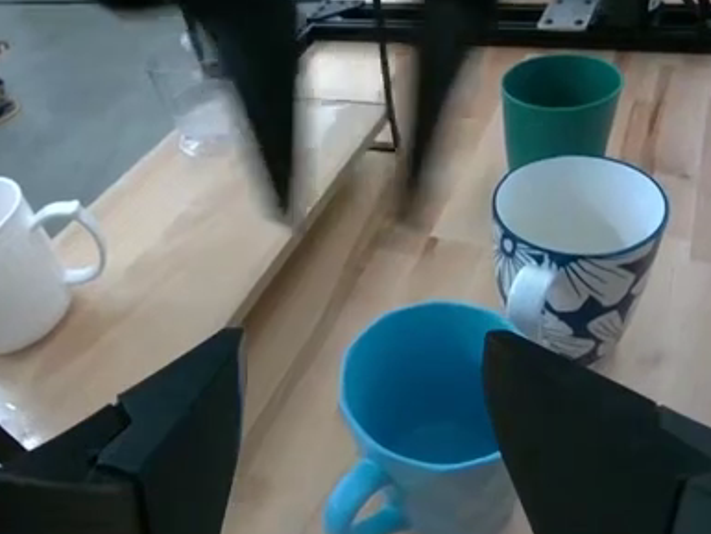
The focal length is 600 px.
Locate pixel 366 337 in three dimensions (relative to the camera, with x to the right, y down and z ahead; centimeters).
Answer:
(0.4, 3.3, 28.5)

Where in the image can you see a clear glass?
(200, 97)

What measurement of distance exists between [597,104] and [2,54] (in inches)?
153.73

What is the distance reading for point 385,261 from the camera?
45.8cm

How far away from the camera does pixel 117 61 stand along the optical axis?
301.6 centimetres

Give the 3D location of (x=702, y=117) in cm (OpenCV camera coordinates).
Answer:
(29.8, -13.0, 53.1)

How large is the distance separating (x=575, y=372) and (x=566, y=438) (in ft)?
0.037

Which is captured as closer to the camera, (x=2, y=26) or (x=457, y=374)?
(x=457, y=374)

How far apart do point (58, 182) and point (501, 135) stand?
216.6 cm

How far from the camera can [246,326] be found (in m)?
0.429

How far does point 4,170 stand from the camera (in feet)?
7.812

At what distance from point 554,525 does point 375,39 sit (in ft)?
2.378

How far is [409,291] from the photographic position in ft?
1.421

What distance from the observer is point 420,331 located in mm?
300

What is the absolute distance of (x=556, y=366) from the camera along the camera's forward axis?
0.298 ft

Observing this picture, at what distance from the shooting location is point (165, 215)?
1.524 feet

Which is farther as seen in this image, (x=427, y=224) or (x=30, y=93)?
(x=30, y=93)
